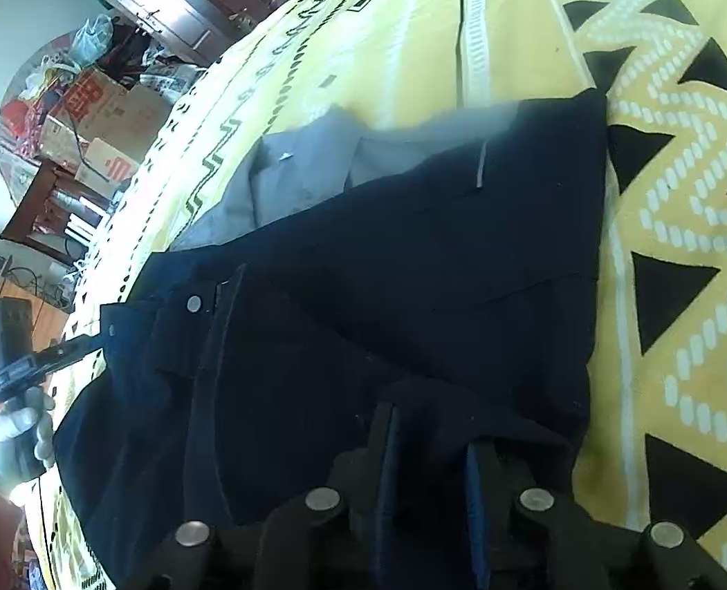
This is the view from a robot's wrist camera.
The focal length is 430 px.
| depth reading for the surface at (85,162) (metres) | 1.547 |
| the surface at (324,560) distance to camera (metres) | 0.065 |
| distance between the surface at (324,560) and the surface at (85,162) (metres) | 2.061 |
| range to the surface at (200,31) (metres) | 2.035 |
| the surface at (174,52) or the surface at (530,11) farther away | surface at (174,52) |
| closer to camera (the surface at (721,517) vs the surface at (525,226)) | surface at (721,517) |
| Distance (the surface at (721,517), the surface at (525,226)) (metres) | 0.139 |
